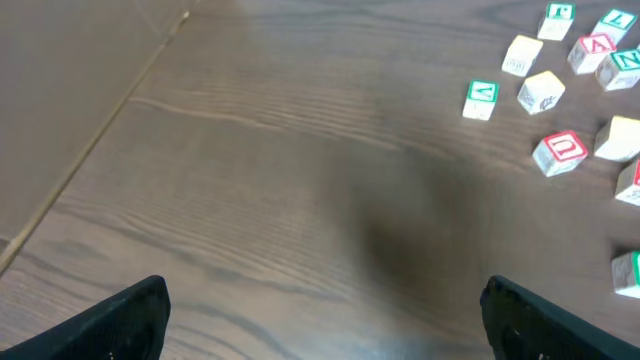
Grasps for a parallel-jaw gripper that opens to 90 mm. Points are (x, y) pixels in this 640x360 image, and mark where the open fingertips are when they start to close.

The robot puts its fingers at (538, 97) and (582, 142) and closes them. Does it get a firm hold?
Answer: No

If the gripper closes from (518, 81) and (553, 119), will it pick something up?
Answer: Yes

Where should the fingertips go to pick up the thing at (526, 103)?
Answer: [[517, 79], [557, 120]]

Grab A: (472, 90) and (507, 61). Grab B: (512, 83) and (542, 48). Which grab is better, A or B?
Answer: B

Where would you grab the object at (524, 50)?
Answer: [[498, 54], [541, 69]]

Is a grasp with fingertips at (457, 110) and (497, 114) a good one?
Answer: Yes

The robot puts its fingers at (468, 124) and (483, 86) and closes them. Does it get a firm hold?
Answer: Yes

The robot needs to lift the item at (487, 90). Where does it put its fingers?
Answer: [[456, 101], [501, 109]]

